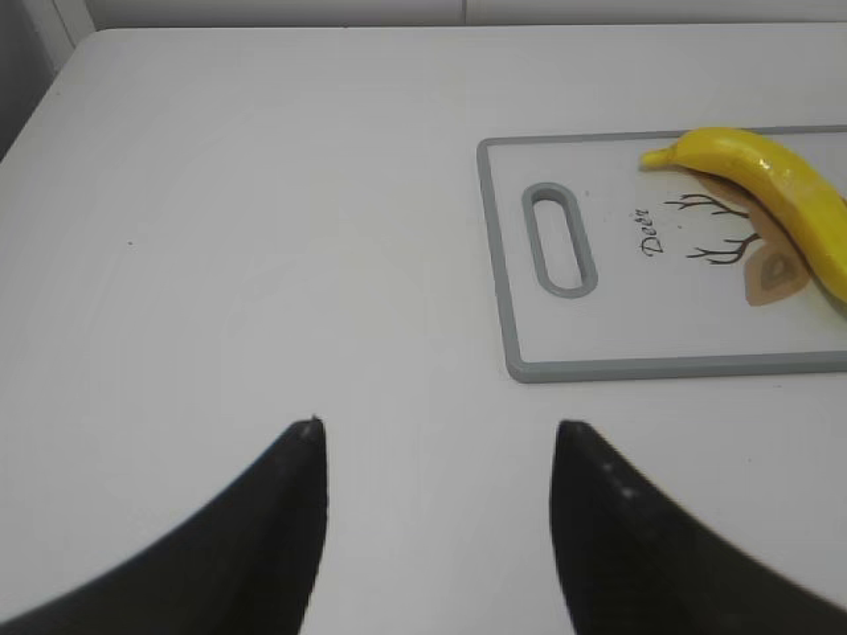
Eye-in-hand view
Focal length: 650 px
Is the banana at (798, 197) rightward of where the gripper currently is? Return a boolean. true
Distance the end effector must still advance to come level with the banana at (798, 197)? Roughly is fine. 34 cm
